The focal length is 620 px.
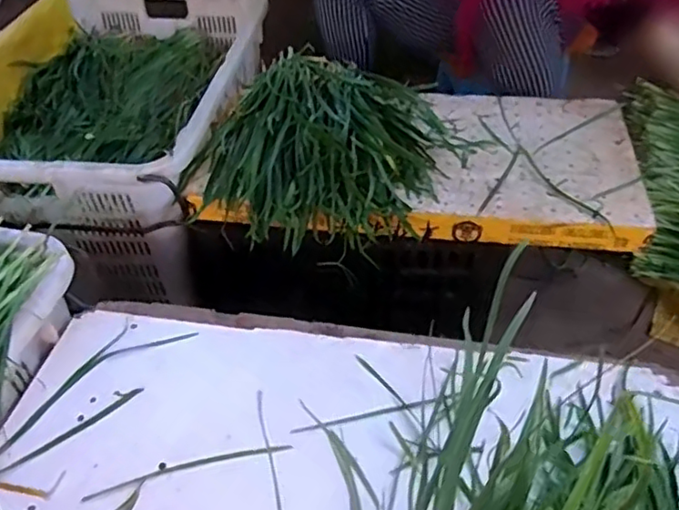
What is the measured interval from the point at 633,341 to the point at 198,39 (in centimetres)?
100.6

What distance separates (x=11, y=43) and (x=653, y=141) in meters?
1.201

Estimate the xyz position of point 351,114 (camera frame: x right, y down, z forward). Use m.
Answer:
(0.017, -0.199, 0.881)

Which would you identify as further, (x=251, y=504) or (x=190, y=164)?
(x=190, y=164)

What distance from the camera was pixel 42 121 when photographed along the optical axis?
1.105 metres

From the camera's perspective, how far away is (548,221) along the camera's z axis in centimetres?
81.1

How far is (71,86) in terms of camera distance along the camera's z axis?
1.181m

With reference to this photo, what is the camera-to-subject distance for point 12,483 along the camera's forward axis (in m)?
0.580

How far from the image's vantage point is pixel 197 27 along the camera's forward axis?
131.1cm

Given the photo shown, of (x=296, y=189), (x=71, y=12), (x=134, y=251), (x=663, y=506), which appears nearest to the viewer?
(x=663, y=506)

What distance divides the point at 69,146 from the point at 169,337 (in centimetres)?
49.3

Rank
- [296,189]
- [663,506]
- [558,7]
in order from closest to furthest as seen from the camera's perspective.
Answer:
[663,506] < [296,189] < [558,7]

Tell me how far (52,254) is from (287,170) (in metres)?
0.319

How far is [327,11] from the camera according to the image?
116.8cm

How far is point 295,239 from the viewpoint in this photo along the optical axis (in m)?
0.811

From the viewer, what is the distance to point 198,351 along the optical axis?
2.245 ft

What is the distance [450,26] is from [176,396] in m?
0.904

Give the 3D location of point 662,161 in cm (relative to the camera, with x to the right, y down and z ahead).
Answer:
(58.3, -16.9, 112.4)

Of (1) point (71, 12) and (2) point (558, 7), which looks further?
(1) point (71, 12)

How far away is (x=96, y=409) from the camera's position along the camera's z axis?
64.0 centimetres

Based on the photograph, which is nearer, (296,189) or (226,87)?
(296,189)

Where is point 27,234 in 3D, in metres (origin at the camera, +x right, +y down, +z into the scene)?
(-0.342, -0.022, 0.683)

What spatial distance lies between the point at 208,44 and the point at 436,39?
46.8 centimetres
